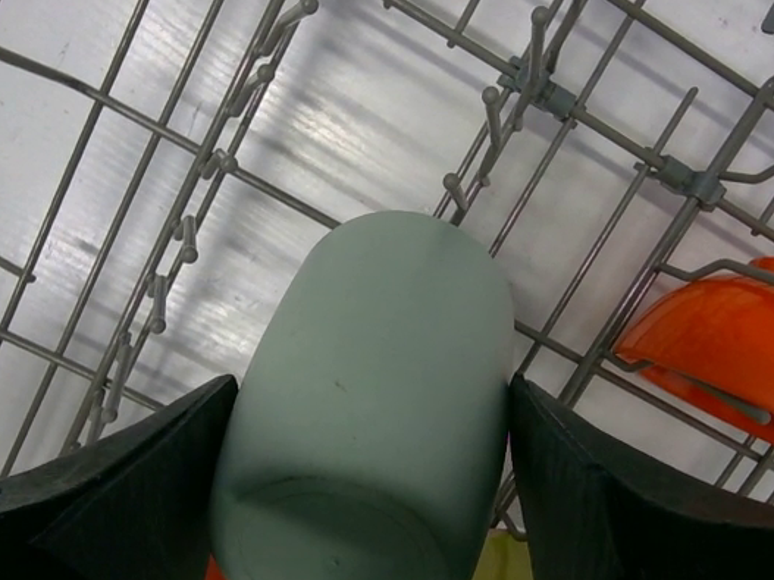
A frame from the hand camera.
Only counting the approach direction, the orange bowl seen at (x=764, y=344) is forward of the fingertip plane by 36 mm.
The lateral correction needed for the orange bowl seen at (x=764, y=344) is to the right.
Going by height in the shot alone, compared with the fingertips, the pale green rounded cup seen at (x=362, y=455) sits lower.
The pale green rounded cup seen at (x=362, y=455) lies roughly 47 mm from the fingertips.
